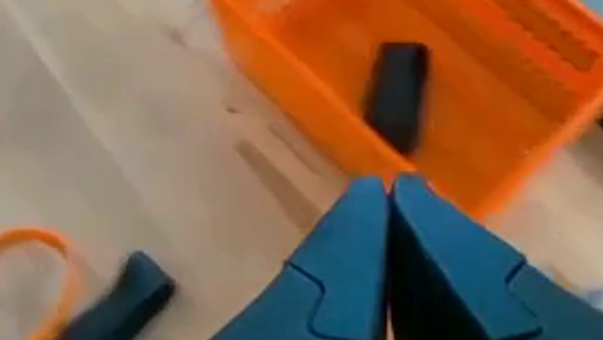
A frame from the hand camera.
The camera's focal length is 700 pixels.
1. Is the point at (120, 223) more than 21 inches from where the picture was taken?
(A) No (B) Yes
A
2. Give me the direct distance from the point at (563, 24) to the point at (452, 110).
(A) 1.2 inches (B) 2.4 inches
B
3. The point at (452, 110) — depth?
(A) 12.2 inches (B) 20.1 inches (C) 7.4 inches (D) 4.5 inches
A
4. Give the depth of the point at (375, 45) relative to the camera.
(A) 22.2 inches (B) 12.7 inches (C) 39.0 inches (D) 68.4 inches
B
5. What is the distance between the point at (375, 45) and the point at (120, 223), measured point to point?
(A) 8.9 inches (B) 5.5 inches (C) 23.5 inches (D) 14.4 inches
B
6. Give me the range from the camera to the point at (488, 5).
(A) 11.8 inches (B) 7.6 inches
A
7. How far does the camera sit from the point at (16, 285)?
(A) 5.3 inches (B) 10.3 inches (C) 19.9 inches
B
